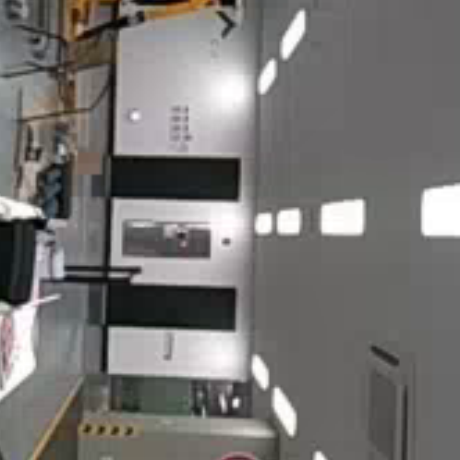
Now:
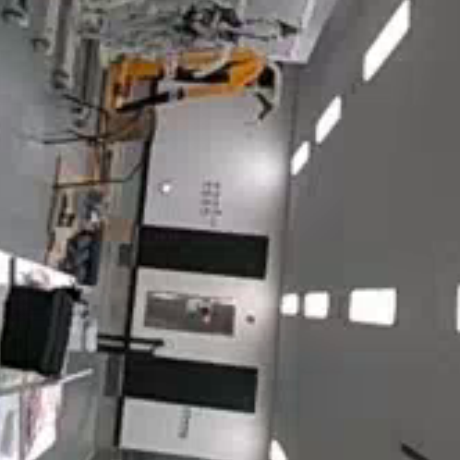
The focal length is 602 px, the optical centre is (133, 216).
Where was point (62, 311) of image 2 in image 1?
[25, 241]
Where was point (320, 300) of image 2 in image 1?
[292, 217]
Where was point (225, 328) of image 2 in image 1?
[202, 251]
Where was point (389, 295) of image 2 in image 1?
[358, 205]
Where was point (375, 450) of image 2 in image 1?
[349, 354]
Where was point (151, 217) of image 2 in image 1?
[121, 147]
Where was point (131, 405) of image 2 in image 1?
[116, 333]
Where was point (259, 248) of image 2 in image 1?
[231, 170]
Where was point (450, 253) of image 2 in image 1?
[414, 160]
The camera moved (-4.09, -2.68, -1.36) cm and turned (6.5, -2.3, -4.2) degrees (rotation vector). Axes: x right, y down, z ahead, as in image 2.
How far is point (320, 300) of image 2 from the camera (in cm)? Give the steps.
In image 1: (292, 217)
Lens distortion: small
With the camera's turn undone = (292, 217) rotated by (-6.5, 2.3, 4.2) degrees = (316, 299)
Disparity in x = 316 - 320 = -4 px, too small to triangulate
Estimated depth: about 723.0 cm
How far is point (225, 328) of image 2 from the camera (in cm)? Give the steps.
In image 1: (202, 251)
Lens distortion: small
With the camera's turn undone = (202, 251) rotated by (-6.5, 2.3, 4.2) degrees = (222, 327)
Disparity in x = 222 - 225 = -3 px, too small to triangulate
Estimated depth: about 988.2 cm
